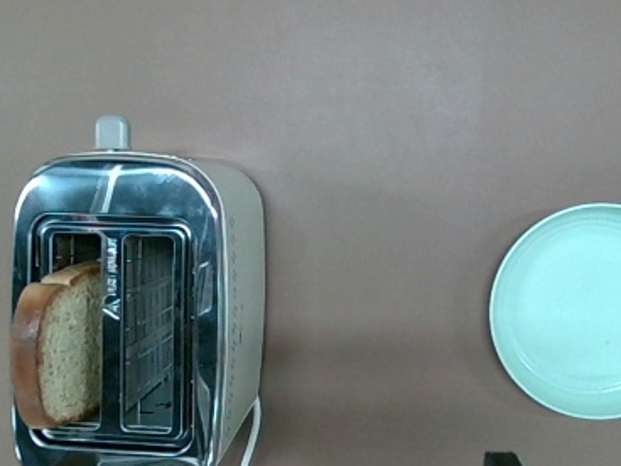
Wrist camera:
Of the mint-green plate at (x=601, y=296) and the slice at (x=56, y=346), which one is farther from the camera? mint-green plate
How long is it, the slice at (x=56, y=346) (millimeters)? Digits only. 102
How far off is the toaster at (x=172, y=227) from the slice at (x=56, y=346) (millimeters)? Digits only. 109
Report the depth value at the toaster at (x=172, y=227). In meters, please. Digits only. 0.449
